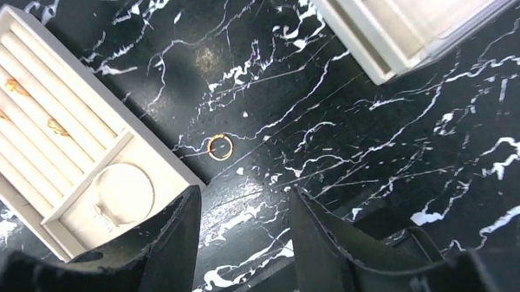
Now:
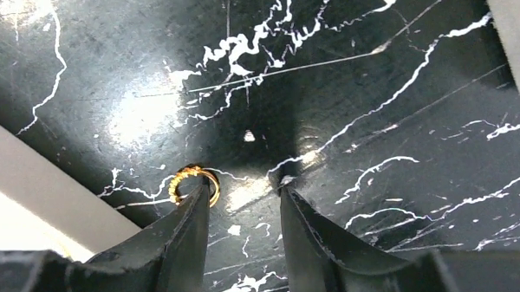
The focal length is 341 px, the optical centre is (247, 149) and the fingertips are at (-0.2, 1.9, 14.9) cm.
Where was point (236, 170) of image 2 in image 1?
[239, 133]
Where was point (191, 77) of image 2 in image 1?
[217, 86]
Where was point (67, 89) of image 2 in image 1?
[164, 95]
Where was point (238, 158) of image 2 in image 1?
[240, 126]
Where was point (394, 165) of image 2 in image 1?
[322, 127]
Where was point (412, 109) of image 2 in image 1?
[325, 95]
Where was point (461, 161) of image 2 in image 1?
[360, 123]
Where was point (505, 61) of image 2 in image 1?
[363, 70]
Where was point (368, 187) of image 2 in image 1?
[311, 141]
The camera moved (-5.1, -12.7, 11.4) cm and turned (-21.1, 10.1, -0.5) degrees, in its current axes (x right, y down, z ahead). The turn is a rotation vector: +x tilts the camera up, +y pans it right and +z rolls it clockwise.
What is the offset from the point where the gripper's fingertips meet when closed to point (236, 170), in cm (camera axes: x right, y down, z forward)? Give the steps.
Same point in image 1: (239, 133)
Lens distortion: small
Without the rotation = (239, 133) rotated by (21.1, -10.1, 0.5) degrees = (174, -4)
Shift in y = -4 - 170 = -174 px
Pixels from centre = -4 - 149 = -153 px
Depth = (focal length · move down - pixels from centre · move ahead) / shift = (341 · (-12.7) - (-153) · 11.4) / (-174) = (-4330.7 - (-1744.2)) / (-174) = -2586.5 / (-174) = 14.9 cm
Right of the camera = (x - centre x) · depth / focal length = (236 - 247) · 14.9 / 341 = -0.5 cm
Down from the camera = (y - centre y) · depth / focal length = (170 - 149) · 14.9 / 341 = 0.9 cm
Offset = (right, down, depth) - fingertips = (-0.5, 0.9, 14.9) - (-0.2, 1.9, 14.9) = (-0.3, -1.0, 0.0) cm
If I closed now, would that point be between the fingertips? maybe
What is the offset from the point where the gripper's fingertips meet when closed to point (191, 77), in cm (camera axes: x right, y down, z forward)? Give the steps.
Same point in image 1: (217, 86)
Lens distortion: small
Without the rotation = (217, 86) rotated by (21.1, -10.1, 0.5) degrees = (146, -67)
Shift in y = -67 - 77 = -144 px
Pixels from centre = -67 - 149 = -216 px
Depth = (focal length · move down - pixels from centre · move ahead) / shift = (341 · (-12.7) - (-216) · 11.4) / (-144) = (-4330.7 - (-2462.4)) / (-144) = -1868.3 / (-144) = 13.0 cm
Right of the camera = (x - centre x) · depth / focal length = (191 - 247) · 13.0 / 341 = -2.1 cm
Down from the camera = (y - centre y) · depth / focal length = (77 - 149) · 13.0 / 341 = -2.7 cm
Offset = (right, down, depth) - fingertips = (-2.1, -2.7, 13.0) - (-0.2, 1.9, 14.9) = (-1.9, -4.6, -1.9) cm
If I closed now, would that point be between the fingertips? no
